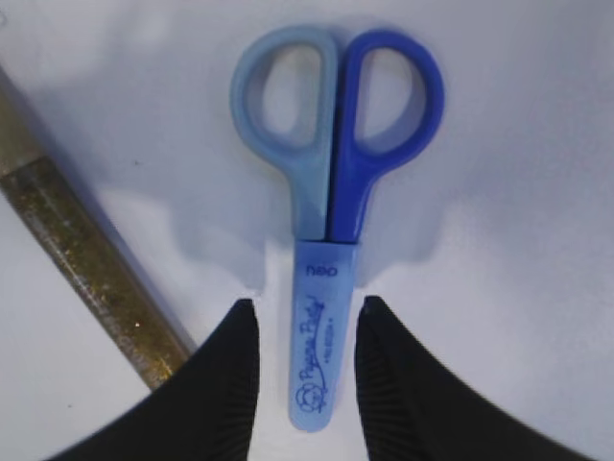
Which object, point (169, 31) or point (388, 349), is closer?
point (388, 349)

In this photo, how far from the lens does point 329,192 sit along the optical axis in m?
0.12

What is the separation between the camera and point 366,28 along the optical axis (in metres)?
0.11

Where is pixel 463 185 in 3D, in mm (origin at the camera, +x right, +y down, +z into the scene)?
(42, -7, 127)

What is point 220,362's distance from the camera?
86 millimetres

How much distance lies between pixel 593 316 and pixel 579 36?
8.0 centimetres

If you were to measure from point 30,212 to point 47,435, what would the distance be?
0.09m

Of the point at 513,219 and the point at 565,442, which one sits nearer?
the point at 513,219

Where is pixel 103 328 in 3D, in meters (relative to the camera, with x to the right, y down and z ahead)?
(-0.058, 0.033, 0.133)

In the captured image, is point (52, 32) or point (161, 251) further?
point (161, 251)

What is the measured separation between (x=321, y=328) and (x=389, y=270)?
0.084 ft

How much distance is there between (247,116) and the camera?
0.12m

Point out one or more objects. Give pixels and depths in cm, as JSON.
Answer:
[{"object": "gold glitter glue pen", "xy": [91, 260], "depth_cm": 12.6}, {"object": "blue scissors", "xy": [331, 181], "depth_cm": 12.2}]

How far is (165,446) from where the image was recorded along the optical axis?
0.204ft

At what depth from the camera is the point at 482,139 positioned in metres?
0.12

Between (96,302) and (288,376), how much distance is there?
62 mm

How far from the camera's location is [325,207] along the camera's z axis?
0.12m

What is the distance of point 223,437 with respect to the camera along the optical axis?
7.4 cm
